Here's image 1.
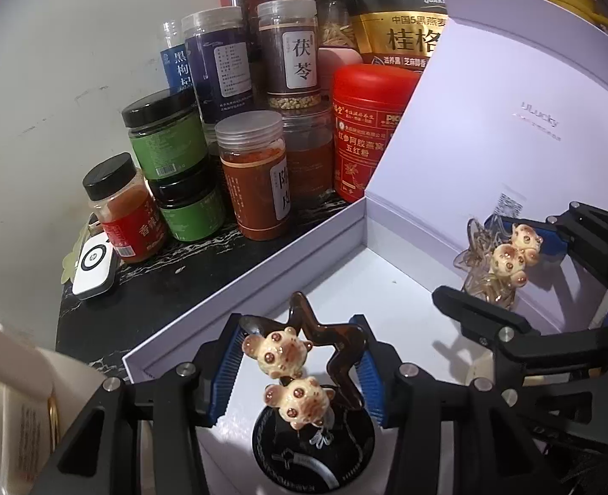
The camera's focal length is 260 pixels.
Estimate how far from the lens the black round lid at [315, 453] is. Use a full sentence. From the lens, the black round lid at [315, 453] is about 10.6 cm away.
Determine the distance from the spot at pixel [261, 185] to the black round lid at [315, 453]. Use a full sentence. The spot at pixel [261, 185] and the black round lid at [315, 453] are 20.4 cm apart.
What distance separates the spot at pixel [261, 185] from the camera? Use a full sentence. The depth of the spot at pixel [261, 185] is 22.1 cm.
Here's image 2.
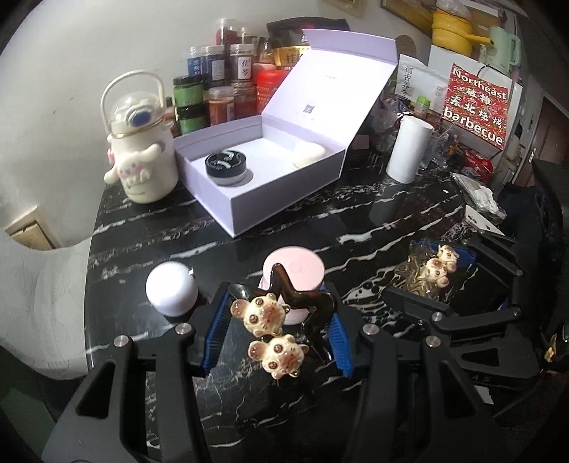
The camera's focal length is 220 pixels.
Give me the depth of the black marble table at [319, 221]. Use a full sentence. Along the camera's viewing axis, the black marble table at [319, 221] is 29.5 cm out.
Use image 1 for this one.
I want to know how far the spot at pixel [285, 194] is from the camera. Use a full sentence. The camera's distance to the spot at pixel [285, 194] comes out to 24.5 cm.
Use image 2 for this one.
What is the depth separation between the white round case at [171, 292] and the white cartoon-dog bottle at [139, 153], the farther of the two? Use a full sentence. The white cartoon-dog bottle at [139, 153] sits deeper in the scene than the white round case at [171, 292], by 5.4 cm.
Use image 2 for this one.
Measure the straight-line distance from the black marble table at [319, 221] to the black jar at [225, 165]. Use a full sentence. The straight-line distance between the black marble table at [319, 221] and the black jar at [225, 165] is 16.3 cm.
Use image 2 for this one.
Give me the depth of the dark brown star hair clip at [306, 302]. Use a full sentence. The dark brown star hair clip at [306, 302] has a depth from the camera of 10.1 cm.
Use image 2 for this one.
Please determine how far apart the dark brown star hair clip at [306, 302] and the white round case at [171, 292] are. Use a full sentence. Taking depth into account, the dark brown star hair clip at [306, 302] and the white round case at [171, 292] are 12.8 cm apart.
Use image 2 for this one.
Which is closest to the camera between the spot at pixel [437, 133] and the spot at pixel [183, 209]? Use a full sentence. Checking the spot at pixel [437, 133] against the spot at pixel [183, 209], the one with less depth is the spot at pixel [183, 209].
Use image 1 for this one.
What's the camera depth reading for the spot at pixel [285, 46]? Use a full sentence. The camera is separated from the spot at pixel [285, 46] by 18.9 cm.
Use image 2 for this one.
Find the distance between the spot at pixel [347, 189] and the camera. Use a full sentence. Looking through the camera, the spot at pixel [347, 189] is about 35.4 cm away.
